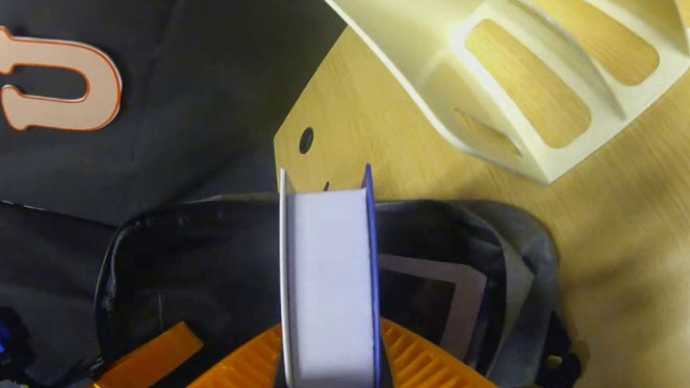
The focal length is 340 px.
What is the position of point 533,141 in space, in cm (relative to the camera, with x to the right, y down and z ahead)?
(15.7, -4.8, 24.6)

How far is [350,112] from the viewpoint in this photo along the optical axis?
50.3 centimetres

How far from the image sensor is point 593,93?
0.194 m

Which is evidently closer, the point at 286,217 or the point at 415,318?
the point at 286,217

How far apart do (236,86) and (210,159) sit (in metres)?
0.239

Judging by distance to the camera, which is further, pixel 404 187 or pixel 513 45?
pixel 404 187

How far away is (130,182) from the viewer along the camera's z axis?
2.342ft

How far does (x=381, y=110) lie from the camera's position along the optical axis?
1.441 ft

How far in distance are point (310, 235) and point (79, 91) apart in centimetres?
61.7

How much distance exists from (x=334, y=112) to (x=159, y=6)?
355 millimetres

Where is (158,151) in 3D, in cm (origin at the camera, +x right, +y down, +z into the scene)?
(-41.3, -10.7, 66.3)

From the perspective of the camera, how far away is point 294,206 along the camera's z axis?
0.453ft

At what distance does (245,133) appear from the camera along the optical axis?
71.2cm

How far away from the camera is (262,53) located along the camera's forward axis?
54.6 centimetres

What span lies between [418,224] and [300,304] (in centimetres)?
18.0

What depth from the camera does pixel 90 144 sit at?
1.854ft

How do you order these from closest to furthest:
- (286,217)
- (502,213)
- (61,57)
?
(286,217) < (502,213) < (61,57)

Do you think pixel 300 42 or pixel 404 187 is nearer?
pixel 404 187

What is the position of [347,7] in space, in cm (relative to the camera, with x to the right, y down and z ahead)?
(0.5, -17.3, 23.8)

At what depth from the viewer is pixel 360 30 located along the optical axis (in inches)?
8.48

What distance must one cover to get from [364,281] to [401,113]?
32.2cm

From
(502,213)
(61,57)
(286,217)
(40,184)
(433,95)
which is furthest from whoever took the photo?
(40,184)

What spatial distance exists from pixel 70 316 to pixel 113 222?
14.01 inches
